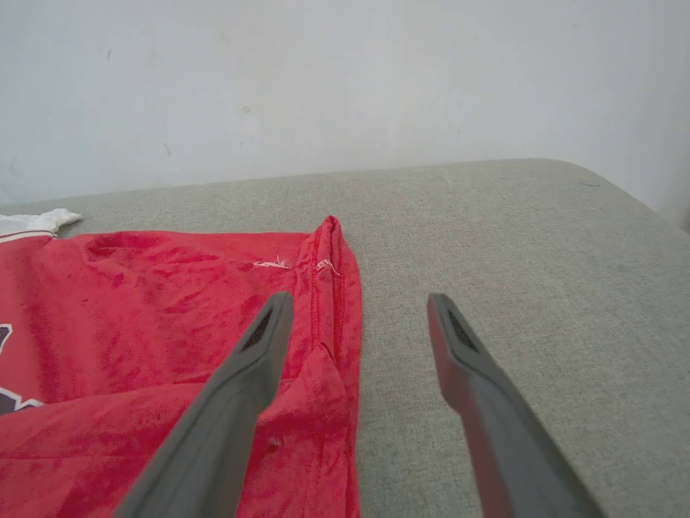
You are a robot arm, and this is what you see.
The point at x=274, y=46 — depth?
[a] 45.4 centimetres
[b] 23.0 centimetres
a
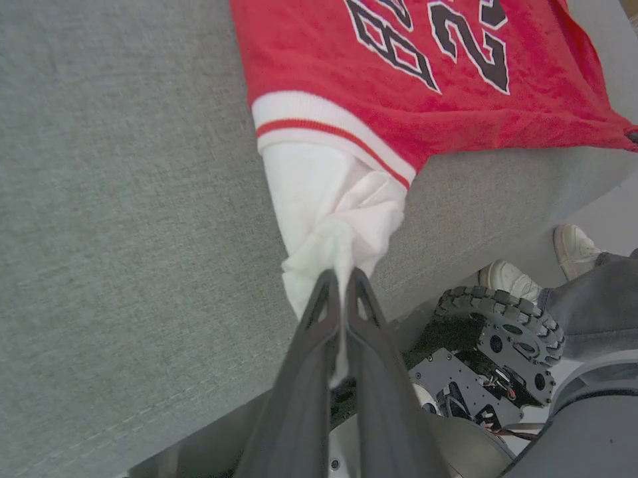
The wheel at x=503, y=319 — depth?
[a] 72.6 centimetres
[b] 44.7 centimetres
b
